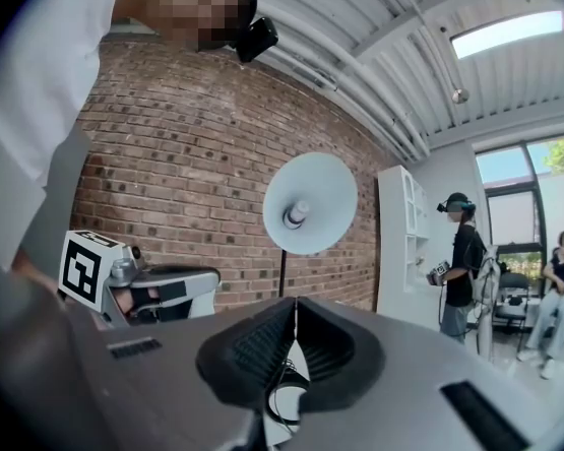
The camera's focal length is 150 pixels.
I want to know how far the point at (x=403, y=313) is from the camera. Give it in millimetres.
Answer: ~999 mm.
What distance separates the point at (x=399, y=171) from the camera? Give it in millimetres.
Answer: ~1115 mm.
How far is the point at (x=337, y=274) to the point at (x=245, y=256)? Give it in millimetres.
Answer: ~701 mm.
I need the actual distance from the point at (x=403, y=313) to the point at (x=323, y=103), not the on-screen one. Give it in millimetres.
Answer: ~2021 mm.
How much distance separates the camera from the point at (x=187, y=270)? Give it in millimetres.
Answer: ~175 mm.
